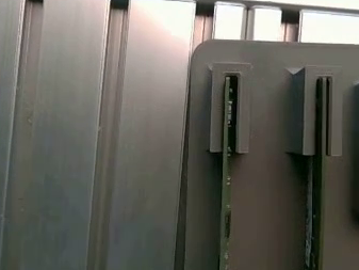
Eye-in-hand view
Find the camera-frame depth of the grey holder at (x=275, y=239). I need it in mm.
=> 183 millimeters
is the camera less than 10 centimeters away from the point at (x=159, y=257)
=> No
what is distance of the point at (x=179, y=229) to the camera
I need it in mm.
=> 192 millimeters
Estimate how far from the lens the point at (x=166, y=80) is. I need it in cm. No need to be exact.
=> 19 centimeters
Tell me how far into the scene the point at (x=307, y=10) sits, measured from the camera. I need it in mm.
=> 191 millimeters
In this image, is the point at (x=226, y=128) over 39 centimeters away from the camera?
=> No
